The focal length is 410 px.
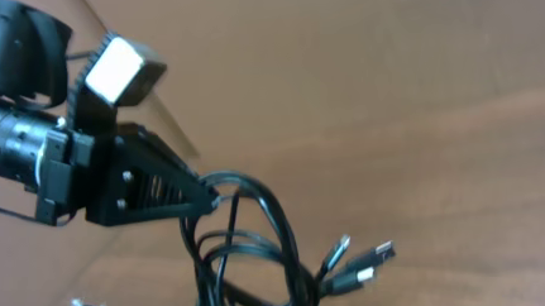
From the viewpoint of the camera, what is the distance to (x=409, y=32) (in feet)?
2.278

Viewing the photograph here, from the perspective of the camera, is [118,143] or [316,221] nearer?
[118,143]

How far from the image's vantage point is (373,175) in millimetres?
682

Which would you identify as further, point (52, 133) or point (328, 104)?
point (328, 104)

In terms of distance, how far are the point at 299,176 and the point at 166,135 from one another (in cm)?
54.0

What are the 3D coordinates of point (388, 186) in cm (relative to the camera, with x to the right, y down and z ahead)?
(18.5, 5.3, 63.4)

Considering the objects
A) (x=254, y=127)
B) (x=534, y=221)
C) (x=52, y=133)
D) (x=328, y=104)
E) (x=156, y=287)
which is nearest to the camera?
(x=52, y=133)

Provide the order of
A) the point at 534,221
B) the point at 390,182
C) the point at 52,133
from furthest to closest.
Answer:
the point at 390,182
the point at 534,221
the point at 52,133

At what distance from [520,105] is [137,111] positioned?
933 mm

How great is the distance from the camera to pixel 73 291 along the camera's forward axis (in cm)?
93.0

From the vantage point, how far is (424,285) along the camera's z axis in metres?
0.449

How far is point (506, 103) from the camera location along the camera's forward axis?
2.121 feet

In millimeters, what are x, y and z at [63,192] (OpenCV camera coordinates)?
(-131, 26, 274)

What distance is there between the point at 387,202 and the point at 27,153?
0.464 m

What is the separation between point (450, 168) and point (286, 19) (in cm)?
42.5

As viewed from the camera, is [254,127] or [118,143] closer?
[118,143]

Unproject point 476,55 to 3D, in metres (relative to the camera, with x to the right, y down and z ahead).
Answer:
(0.338, -0.163, 0.656)

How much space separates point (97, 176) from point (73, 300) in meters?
0.736

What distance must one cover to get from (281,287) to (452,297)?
0.799 ft

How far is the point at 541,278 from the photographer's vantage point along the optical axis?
37.7 cm

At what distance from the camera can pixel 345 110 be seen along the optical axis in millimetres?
862

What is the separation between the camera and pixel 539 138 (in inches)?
21.27

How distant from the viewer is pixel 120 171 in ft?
0.967
